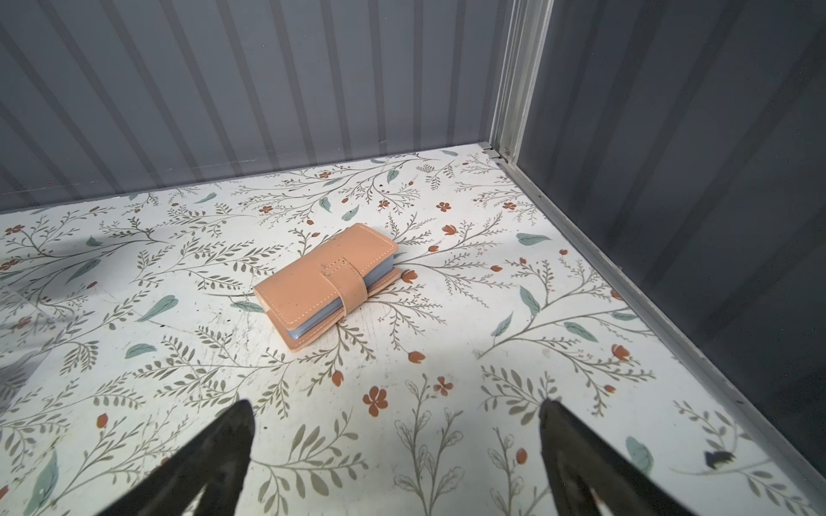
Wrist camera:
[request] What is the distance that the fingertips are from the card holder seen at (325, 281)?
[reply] 0.139 meters.
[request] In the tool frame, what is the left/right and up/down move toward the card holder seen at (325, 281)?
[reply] Left: 0.052 meters, down: 0.030 meters.
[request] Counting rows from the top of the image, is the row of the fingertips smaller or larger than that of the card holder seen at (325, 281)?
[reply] Larger.
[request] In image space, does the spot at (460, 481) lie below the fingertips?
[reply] Yes.
